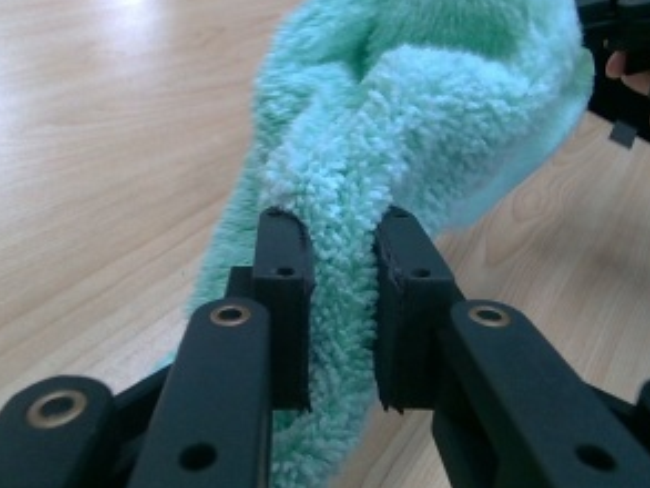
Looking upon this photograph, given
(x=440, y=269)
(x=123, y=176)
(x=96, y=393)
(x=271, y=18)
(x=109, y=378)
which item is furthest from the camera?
(x=271, y=18)

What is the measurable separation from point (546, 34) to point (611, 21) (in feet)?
0.369

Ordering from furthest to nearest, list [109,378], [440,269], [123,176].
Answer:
1. [123,176]
2. [109,378]
3. [440,269]

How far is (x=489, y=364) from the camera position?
64 millimetres

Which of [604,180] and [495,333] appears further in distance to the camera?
[604,180]

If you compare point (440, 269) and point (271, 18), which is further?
point (271, 18)

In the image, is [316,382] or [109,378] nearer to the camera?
[316,382]

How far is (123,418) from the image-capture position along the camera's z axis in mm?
63

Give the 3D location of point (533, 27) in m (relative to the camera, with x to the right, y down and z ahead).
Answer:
(0.053, -0.055, 0.125)

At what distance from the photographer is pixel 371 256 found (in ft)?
0.317

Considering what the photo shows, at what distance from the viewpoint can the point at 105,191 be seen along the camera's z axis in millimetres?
242

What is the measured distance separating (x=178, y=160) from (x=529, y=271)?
213mm

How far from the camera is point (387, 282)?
88mm

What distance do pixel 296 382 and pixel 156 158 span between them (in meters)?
0.218

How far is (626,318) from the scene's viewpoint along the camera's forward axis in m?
0.281

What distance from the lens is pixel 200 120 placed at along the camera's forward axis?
0.305 meters

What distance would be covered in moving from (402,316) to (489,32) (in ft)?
0.284

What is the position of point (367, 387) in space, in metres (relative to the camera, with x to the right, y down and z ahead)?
(0.008, 0.027, 0.092)

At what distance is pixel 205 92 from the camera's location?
32.8cm

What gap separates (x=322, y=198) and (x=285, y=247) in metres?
0.017

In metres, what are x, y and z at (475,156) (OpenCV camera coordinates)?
(0.033, -0.019, 0.107)

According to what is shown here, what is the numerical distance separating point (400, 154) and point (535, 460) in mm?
68

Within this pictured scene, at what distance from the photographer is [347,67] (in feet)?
0.405
